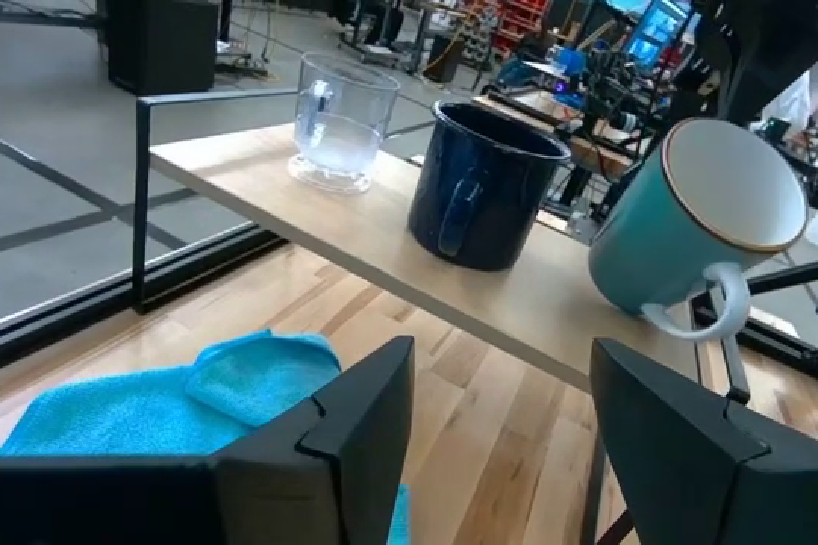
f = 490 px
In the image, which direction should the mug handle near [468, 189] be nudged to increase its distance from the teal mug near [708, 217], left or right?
Left.
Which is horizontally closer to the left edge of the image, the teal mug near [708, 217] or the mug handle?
The mug handle.
